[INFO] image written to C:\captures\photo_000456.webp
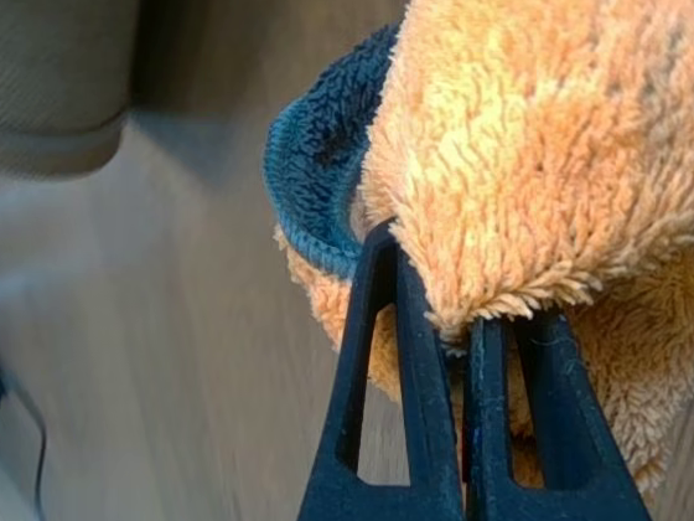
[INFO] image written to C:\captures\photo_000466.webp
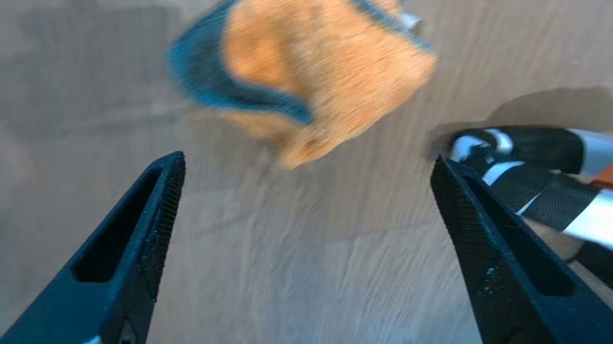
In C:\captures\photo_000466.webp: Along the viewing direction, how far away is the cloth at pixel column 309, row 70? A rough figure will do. 20 cm
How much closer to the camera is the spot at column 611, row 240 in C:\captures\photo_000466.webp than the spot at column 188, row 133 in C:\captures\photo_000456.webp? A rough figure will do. 12 cm
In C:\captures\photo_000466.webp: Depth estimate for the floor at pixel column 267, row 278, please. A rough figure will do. 34 cm
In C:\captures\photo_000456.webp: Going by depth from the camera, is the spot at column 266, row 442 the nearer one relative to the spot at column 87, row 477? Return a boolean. true
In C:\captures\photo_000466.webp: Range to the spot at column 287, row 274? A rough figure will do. 34 cm
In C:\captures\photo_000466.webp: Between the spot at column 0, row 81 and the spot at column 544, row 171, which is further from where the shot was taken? the spot at column 544, row 171
